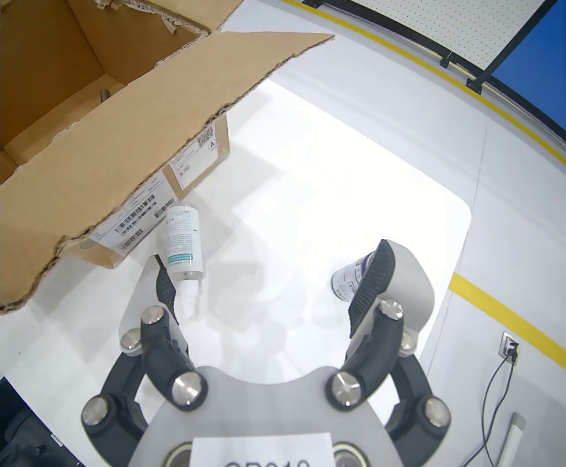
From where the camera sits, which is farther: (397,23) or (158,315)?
(397,23)

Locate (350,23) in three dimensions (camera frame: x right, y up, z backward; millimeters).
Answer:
(610, 1742, -1598)

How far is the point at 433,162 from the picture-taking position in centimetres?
118.8

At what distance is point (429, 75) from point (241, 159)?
198.8 cm

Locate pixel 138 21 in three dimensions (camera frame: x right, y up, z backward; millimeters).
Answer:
(-151, 237, -210)

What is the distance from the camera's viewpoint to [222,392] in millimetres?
56

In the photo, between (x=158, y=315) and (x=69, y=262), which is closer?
(x=158, y=315)

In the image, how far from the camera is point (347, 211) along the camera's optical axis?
322mm

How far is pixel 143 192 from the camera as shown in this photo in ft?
0.752

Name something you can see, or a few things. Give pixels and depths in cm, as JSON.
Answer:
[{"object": "white cylindrical spray bottle", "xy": [181, 241], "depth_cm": 24.4}, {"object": "purple label", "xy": [347, 276], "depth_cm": 24.4}]

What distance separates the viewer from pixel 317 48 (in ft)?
4.689

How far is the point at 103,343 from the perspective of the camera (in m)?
0.239

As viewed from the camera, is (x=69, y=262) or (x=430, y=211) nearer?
(x=69, y=262)

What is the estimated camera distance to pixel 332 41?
148.2cm

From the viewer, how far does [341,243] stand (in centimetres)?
30.4

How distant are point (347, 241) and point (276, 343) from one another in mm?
165

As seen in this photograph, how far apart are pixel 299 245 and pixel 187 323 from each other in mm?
168

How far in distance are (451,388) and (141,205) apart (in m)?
1.188
